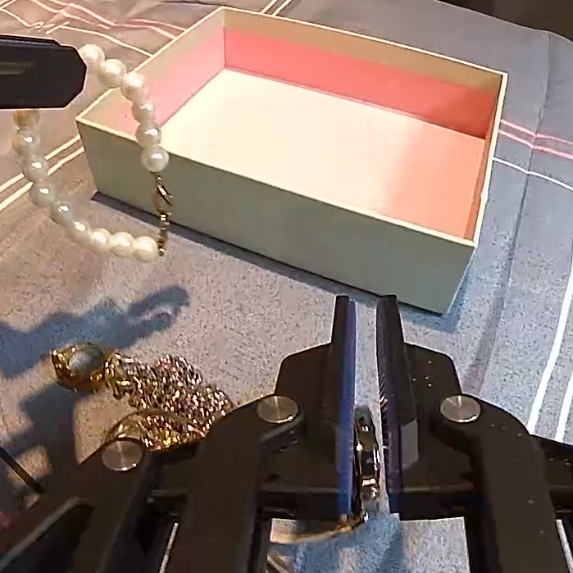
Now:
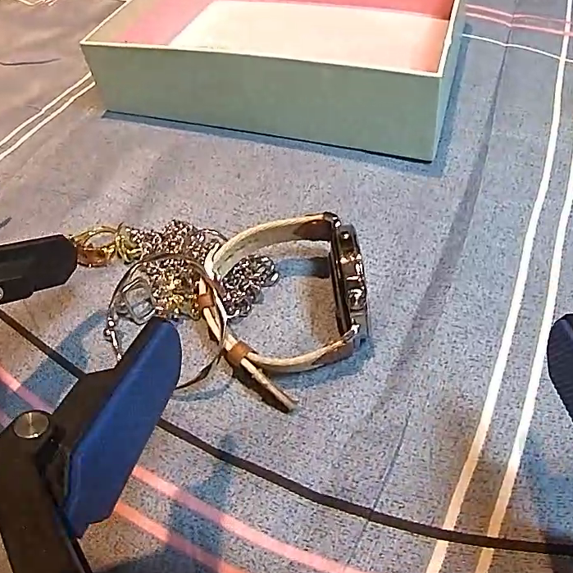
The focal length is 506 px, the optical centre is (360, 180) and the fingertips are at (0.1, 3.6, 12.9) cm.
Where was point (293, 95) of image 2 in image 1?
[306, 228]
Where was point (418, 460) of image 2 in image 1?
out of view
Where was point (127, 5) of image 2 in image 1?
[130, 82]
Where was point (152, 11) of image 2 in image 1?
[156, 84]
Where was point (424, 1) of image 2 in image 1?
[452, 115]
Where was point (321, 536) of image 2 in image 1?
out of view
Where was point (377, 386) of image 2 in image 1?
[376, 559]
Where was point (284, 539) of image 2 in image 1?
out of view
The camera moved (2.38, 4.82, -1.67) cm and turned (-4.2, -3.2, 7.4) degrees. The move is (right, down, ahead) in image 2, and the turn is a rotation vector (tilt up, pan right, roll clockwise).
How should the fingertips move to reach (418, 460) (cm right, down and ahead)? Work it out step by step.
Same point in image 1: out of view, so can't triangulate
Estimated depth ~ 14.1 cm
Right of the camera ~ 1.8 cm
Down from the camera ~ 8.8 cm
From the fingertips = (right, down, depth) - fingertips = (1.8, 8.8, 14.1) - (0.1, 3.6, 12.9) = (1.7, 5.2, 1.2) cm
Would the fingertips close on that exact spot? no
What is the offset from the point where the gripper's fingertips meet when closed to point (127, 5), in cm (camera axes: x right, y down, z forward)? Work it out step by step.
Same point in image 1: (130, 82)
Lens distortion: too large to triangulate
Estimated depth ~ 27.8 cm
Right of the camera ~ -14.5 cm
Down from the camera ~ -10.9 cm
From the fingertips = (right, down, depth) - fingertips = (-14.5, -10.9, 27.8) - (0.1, 3.6, 12.9) = (-14.6, -14.5, 14.9) cm
Would the fingertips close on that exact spot? no
